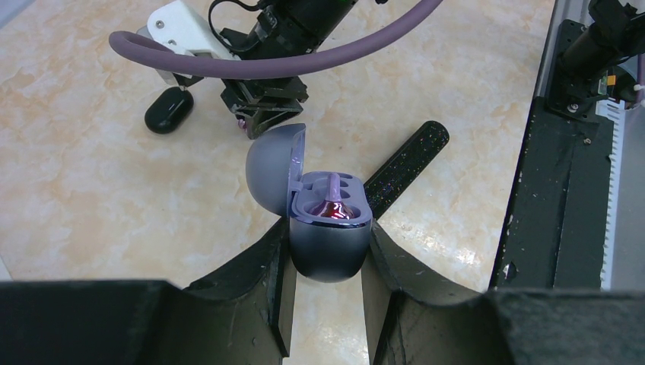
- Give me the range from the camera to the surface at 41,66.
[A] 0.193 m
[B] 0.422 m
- B
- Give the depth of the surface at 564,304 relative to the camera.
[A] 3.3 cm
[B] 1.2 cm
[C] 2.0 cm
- A
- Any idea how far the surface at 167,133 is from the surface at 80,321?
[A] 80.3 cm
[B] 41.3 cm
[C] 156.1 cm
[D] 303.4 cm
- B
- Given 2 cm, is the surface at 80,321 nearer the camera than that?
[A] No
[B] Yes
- A
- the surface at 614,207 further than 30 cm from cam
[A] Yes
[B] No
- A
